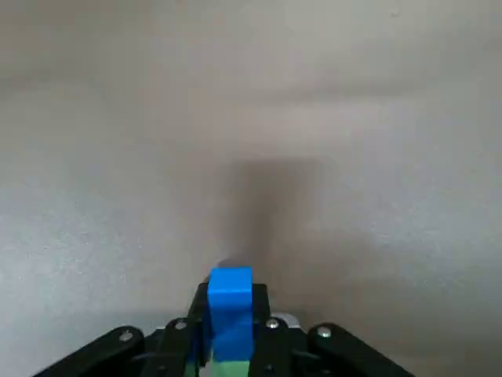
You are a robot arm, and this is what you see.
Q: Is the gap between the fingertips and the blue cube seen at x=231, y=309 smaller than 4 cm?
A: yes
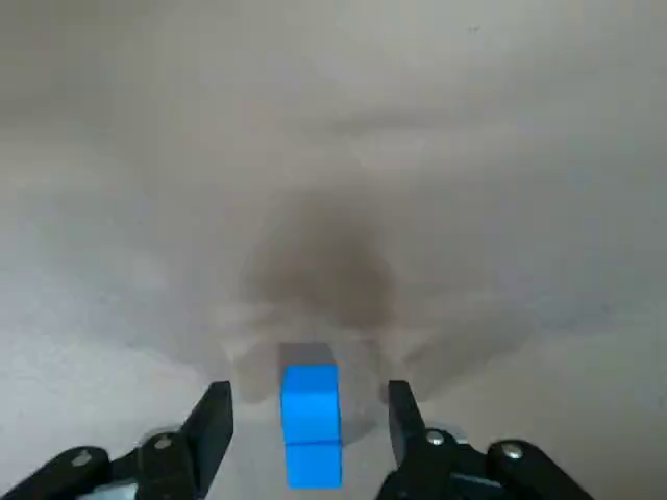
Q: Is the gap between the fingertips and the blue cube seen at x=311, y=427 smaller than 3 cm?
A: yes
